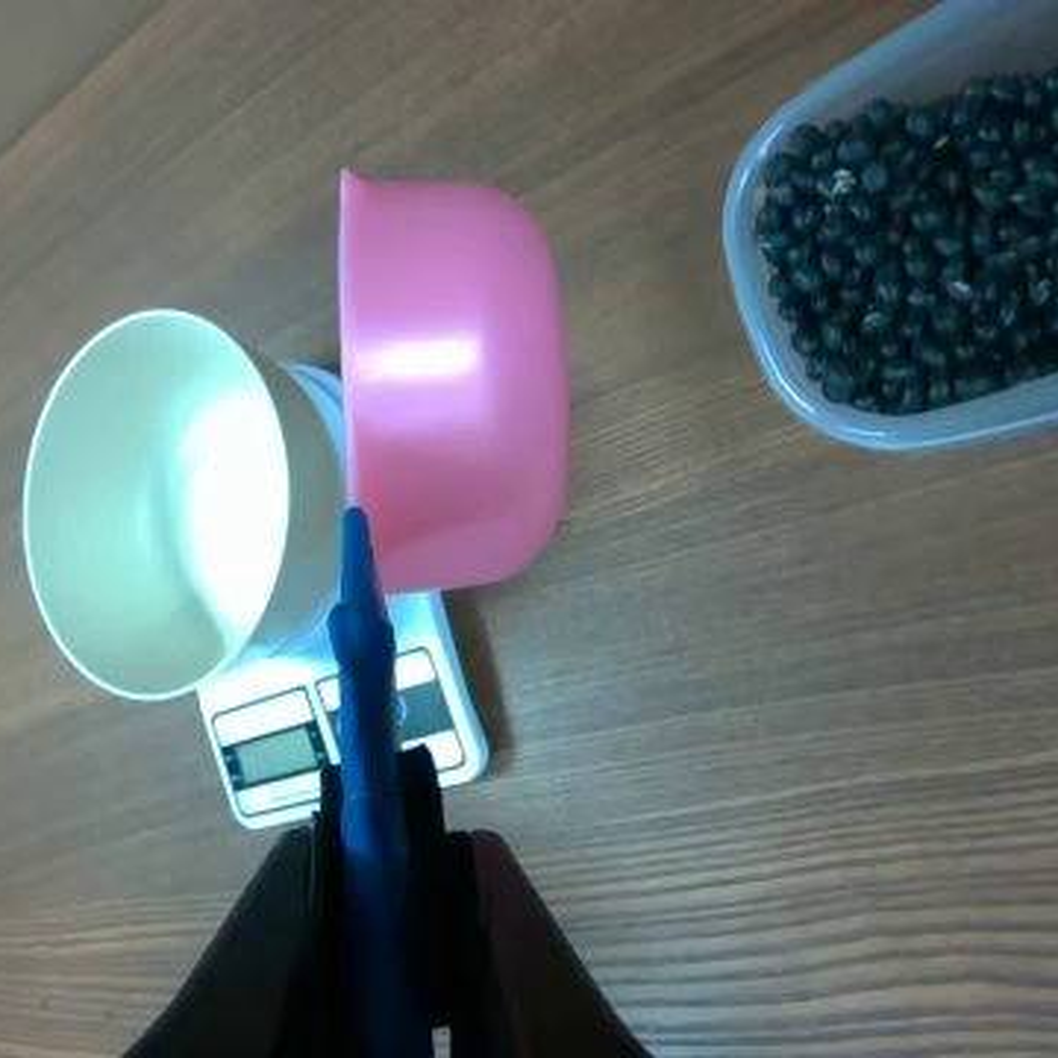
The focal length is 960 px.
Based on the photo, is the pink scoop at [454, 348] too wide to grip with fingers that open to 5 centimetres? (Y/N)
N.

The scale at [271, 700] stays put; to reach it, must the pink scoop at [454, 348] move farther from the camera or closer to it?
Farther.

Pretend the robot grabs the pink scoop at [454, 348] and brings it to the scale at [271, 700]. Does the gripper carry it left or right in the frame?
Left.

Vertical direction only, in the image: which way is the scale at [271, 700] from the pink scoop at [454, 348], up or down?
Down.

